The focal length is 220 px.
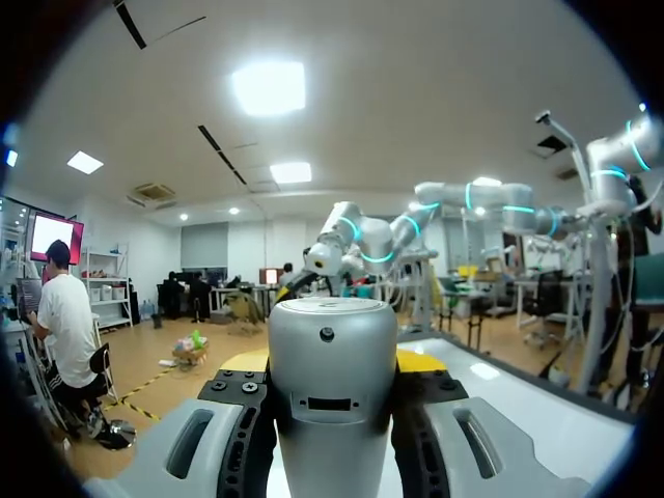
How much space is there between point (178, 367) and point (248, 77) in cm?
295.3

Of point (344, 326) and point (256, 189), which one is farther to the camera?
point (256, 189)

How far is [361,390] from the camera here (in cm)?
6.8

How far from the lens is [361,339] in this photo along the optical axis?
0.071 metres

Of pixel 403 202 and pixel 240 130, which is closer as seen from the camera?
pixel 240 130

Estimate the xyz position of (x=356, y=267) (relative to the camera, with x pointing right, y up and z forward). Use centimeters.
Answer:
(15.5, -8.5, 179.6)

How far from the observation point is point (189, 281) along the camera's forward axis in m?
4.500

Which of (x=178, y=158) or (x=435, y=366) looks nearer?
(x=435, y=366)

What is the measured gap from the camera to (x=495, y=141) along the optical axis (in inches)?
82.47

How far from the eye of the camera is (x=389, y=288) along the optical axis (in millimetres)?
4867

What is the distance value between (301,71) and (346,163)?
186.5 centimetres

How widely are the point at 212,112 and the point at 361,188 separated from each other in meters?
3.006

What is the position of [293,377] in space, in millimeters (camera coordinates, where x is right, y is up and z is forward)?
(-16, -44, 70)

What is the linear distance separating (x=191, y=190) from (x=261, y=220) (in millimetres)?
2016

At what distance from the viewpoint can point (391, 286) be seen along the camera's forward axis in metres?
4.798

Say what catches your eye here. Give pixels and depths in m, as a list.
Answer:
- inspection probe (333,384): 0.068 m

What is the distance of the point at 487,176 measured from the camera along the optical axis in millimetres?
3197

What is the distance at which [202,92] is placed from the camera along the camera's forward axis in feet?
4.174
